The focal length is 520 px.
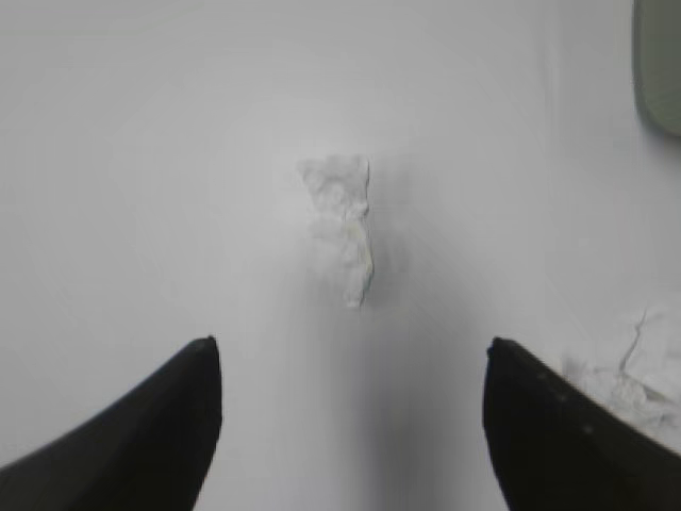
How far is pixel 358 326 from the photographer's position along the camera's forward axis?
0.353 m

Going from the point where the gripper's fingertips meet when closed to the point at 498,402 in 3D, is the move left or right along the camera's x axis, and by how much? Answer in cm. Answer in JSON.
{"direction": "right", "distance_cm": 3.0}

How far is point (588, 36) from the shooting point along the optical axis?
1.155 feet

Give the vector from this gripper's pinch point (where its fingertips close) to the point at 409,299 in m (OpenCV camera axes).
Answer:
(0.044, 0.010, 0.232)

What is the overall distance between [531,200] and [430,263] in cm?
8.0

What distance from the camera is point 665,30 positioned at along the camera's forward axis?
1.015 ft

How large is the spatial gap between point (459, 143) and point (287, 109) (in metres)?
0.117

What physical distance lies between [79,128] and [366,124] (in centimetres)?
19.1

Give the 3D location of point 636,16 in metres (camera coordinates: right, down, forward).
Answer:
(0.197, -0.147, 0.350)

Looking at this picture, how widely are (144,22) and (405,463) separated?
34.2 cm

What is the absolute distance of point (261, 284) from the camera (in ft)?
1.155

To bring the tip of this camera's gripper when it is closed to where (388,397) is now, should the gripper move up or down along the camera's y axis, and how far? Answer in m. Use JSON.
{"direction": "down", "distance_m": 0.076}

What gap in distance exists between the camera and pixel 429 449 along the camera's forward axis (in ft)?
1.164

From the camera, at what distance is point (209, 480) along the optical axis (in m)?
0.354

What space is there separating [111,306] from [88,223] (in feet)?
0.188

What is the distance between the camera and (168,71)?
35.0cm

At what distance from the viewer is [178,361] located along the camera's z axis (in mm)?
104

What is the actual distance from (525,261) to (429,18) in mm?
175

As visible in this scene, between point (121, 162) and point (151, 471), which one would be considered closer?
point (151, 471)

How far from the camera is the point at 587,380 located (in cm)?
34.9

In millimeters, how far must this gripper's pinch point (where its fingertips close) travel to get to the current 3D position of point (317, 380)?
242

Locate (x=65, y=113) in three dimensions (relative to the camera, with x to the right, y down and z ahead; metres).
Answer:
(-0.182, -0.082, 0.350)

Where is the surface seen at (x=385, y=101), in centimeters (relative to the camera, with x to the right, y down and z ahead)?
(3.0, -9.1, 35.2)

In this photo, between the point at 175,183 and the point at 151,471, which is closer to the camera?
the point at 151,471
